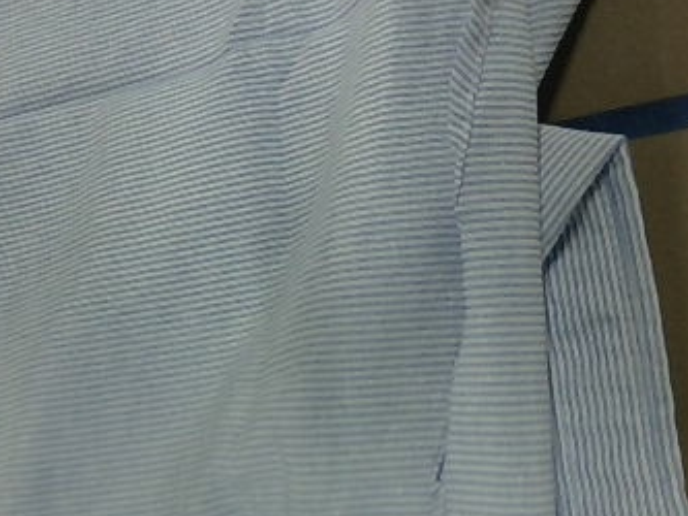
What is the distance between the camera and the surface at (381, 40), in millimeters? Estimated at 284 millimeters.
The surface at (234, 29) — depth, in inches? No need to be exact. 13 inches or so.
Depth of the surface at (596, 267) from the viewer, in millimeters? 266 millimeters or so.
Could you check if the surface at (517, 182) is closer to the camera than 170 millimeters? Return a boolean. False
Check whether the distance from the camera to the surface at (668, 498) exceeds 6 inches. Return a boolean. True
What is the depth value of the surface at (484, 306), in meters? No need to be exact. Estimated at 0.26 meters.
